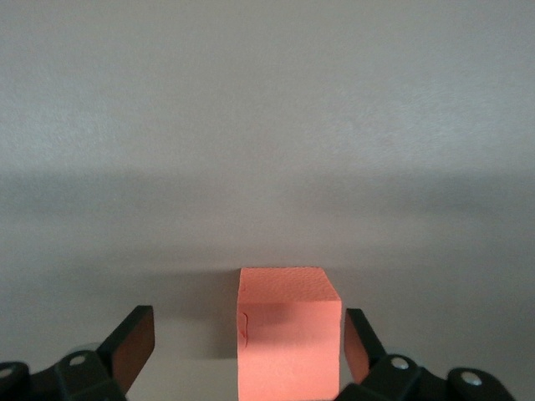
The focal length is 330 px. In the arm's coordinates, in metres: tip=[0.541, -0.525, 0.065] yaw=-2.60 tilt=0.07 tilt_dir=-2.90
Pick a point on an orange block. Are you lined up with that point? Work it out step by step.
Orange block: at (288, 330)
Spot straight below the gripper: (249, 315)
Error right in the image ≈ 0.021 m
Error up in the image ≈ -0.009 m
Image right, in the arm's axes = (cos(yaw), sin(yaw)) = (cos(-2.60), sin(-2.60)) = (-0.857, -0.516)
Image up, in the arm's axes = (-sin(yaw), cos(yaw)) = (0.516, -0.857)
Move = error right × image right + error up × image up = 0.021 × (-0.857, -0.516) + (-0.009) × (0.516, -0.857) = (-0.023, -0.003) m
Goal = tip + move = (0.541, -0.525) + (-0.023, -0.003) = (0.518, -0.528) m
Distance to move = √((-0.023)² + (-0.003)²) = 0.023 m
Lined up (within 0.02 m)? 0.023 ≥ 0.02, so no
